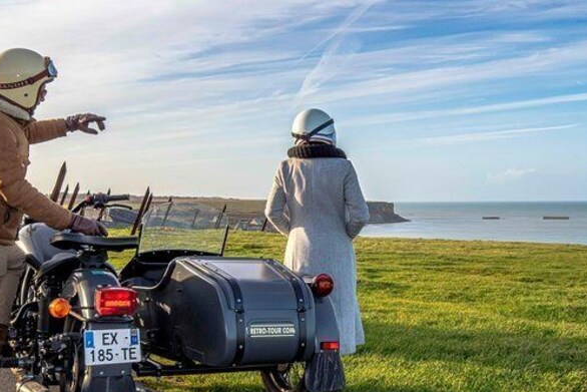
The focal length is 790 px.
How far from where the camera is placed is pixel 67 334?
4.57m

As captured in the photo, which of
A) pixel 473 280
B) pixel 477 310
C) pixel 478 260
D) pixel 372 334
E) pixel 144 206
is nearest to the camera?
pixel 372 334

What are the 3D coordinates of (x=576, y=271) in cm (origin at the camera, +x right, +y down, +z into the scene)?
(706, 188, 1989)

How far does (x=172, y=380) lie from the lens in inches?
252

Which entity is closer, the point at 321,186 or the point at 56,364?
the point at 56,364

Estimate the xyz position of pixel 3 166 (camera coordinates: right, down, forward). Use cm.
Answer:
(-178, -18, 484)

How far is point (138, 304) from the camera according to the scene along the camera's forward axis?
5.33 m

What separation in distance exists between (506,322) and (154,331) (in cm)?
616

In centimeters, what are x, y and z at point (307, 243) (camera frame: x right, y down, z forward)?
(10, 35, 585)

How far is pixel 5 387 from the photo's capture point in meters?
6.08

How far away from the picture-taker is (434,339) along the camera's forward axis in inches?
337

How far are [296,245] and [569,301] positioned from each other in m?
8.64

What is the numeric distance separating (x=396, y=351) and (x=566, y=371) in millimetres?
1609

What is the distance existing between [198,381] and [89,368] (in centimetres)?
216

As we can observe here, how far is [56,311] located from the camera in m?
4.63

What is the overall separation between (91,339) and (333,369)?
145cm

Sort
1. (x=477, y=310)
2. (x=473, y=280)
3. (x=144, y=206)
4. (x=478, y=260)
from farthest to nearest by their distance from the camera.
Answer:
(x=144, y=206), (x=478, y=260), (x=473, y=280), (x=477, y=310)

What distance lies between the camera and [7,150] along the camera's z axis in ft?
16.0

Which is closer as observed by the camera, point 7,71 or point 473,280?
point 7,71

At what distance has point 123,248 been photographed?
5042mm

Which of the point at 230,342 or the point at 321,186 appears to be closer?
the point at 230,342

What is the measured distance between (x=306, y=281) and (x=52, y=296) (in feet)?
5.57

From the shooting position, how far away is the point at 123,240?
5063 mm
